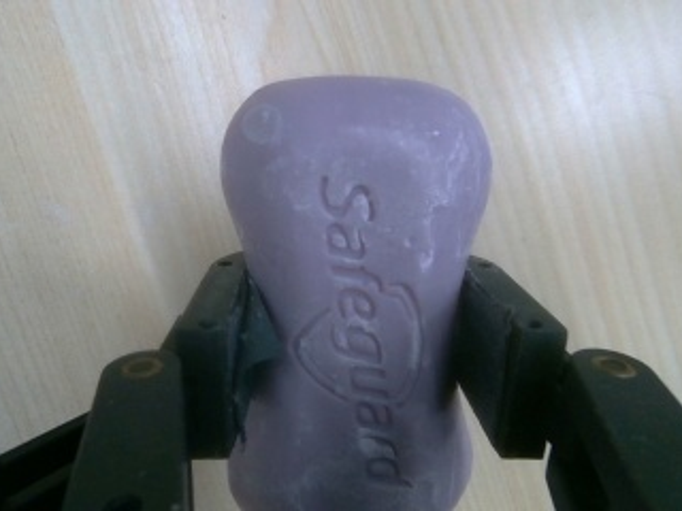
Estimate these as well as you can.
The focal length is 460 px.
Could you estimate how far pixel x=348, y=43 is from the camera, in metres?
around 0.160 metres
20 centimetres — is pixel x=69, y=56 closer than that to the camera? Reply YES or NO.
YES
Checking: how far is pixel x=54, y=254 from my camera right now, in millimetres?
around 122 millimetres
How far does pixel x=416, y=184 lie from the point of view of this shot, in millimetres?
around 71 millimetres
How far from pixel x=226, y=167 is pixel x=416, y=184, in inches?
around 1.2 inches
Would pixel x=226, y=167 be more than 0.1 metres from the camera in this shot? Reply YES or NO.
NO
